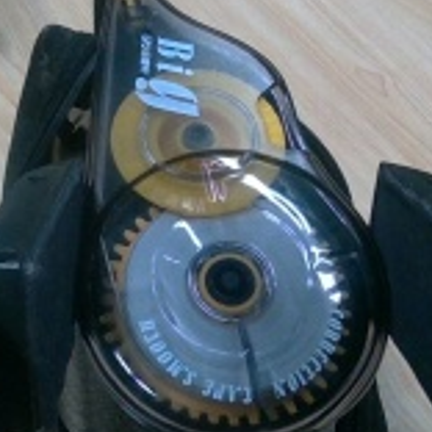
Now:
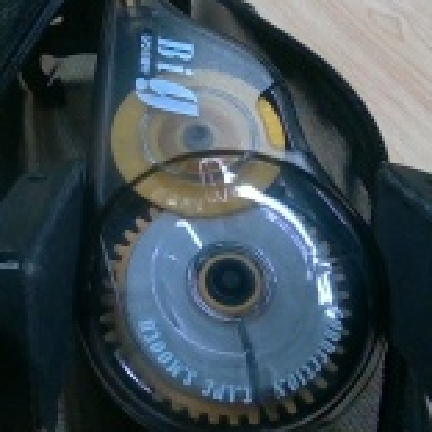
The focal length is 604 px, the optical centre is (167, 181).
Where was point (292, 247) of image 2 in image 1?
moved
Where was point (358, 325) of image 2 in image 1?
on the gripper
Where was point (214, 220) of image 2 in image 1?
moved
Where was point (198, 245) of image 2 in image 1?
moved
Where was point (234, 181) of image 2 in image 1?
moved
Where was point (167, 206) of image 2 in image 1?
moved
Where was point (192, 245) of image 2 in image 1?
moved
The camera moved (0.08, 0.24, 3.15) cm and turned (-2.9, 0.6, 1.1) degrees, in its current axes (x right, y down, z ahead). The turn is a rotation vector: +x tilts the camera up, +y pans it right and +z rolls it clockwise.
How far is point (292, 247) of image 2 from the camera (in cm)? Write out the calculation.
Same point in image 1: it moved, so can't triangulate
Estimated depth ≈ 8.8 cm
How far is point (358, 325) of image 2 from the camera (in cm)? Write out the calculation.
Same point in image 1: it moves with the camera, so can't triangulate
Estimated depth ≈ 8.6 cm
